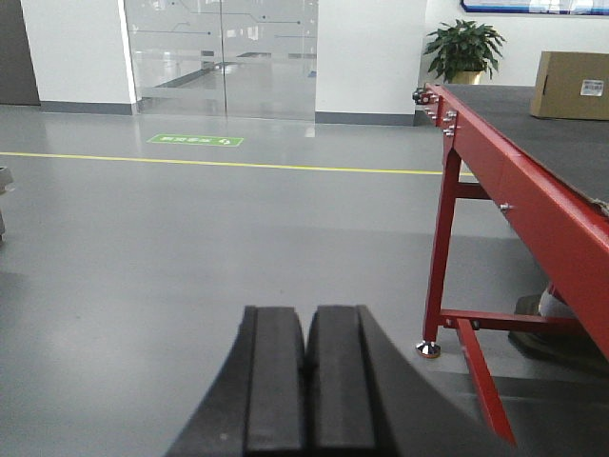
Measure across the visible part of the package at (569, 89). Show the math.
Physical span: about 13.8 cm
Edge pixels: (568, 118), (571, 51)
Apparent span = sqrt((571 - 568)^2 + (118 - 51)^2) = 67 px
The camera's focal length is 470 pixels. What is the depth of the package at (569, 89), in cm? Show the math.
Depth = focal length * physical span / apparent span = 470 * 13.8 / 67 = 96.8 cm
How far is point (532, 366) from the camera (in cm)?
144.5
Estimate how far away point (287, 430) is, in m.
0.08
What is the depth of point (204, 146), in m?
3.65
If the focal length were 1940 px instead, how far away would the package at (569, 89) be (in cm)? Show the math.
Depth = focal length * physical span / apparent span = 1940 * 13.8 / 67 = 399.6 cm
